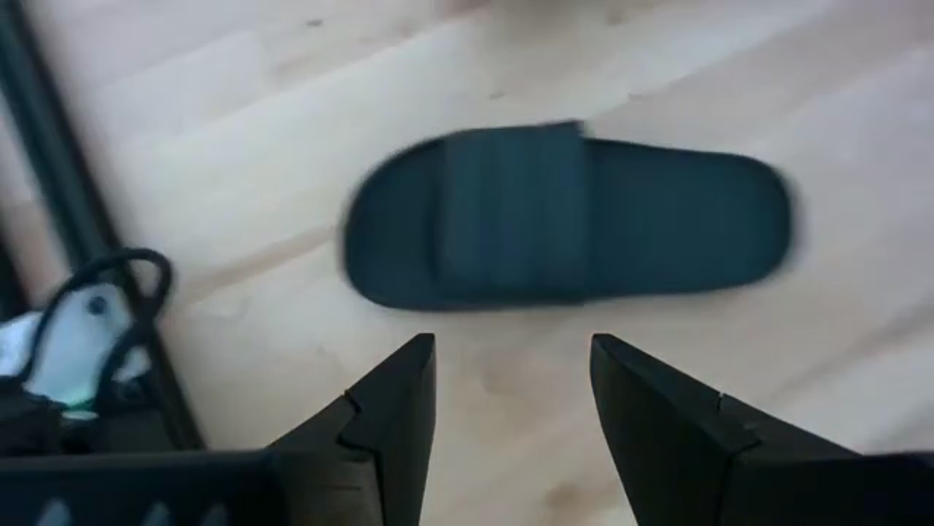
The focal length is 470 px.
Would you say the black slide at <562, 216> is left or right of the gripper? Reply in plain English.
Compared with the jaws, the black slide at <562, 216> is off to the right.

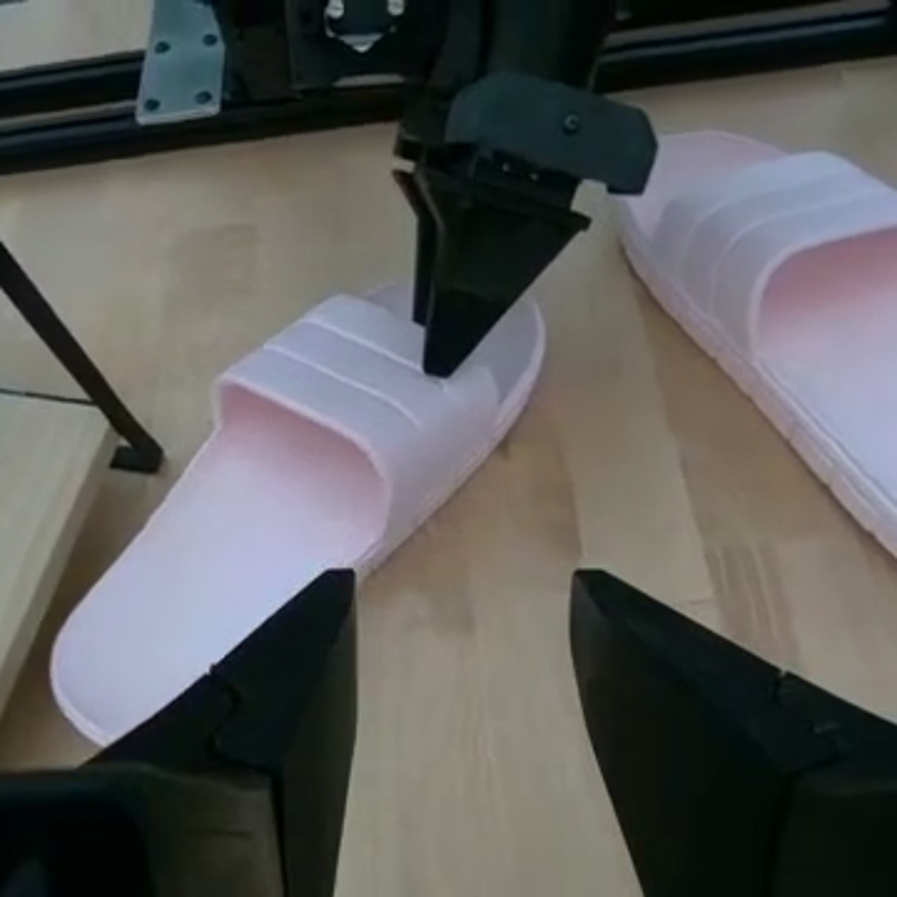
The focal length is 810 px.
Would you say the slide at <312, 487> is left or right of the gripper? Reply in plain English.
Compared with the jaws, the slide at <312, 487> is off to the left.

